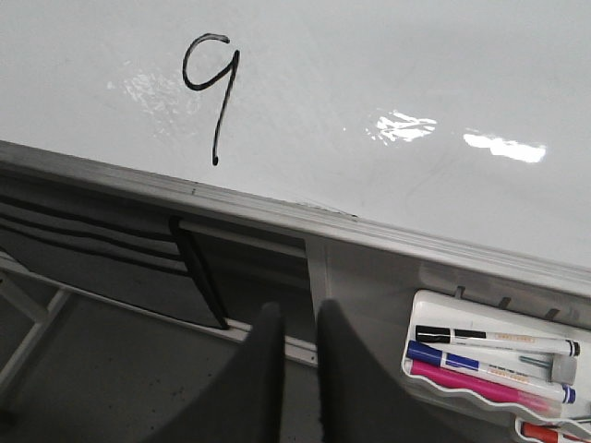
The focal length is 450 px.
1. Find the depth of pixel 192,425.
6.4 centimeters
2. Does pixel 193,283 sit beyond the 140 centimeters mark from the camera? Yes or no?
No
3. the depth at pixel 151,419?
107.5 centimeters
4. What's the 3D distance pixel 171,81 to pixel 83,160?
11.1 centimeters
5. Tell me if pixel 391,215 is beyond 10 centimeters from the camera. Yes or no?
Yes
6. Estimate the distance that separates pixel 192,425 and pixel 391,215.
27.2 centimeters
